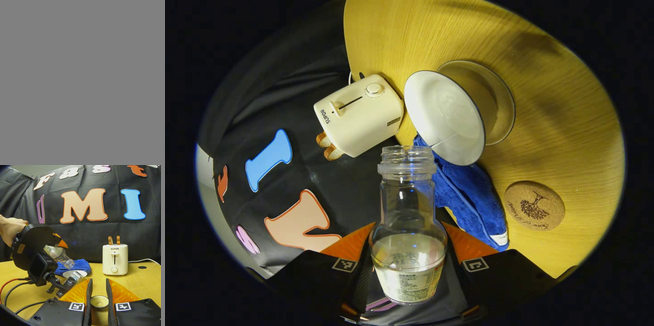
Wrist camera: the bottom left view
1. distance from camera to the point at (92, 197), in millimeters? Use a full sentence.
The point at (92, 197) has a depth from the camera of 601 mm.
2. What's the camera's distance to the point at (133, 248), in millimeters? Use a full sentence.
The distance between the lens and the point at (133, 248) is 548 mm.
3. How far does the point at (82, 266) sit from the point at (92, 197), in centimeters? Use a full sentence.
The actual distance between the point at (92, 197) and the point at (82, 266) is close to 57.8 cm.
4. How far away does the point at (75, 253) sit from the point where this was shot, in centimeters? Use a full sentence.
In camera coordinates, the point at (75, 253) has a depth of 74.2 cm.
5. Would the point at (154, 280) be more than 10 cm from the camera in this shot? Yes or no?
Yes
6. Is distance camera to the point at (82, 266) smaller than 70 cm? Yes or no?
Yes
